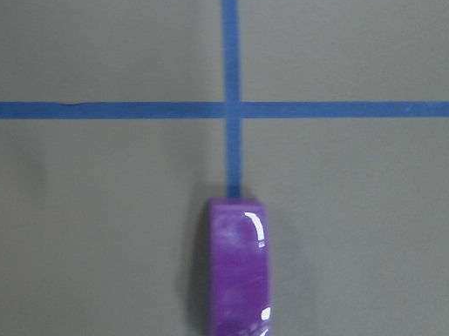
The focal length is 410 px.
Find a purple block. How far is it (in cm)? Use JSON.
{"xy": [240, 293], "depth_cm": 22.3}
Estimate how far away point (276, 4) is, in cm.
26.0
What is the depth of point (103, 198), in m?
0.252
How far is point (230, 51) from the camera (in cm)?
25.5
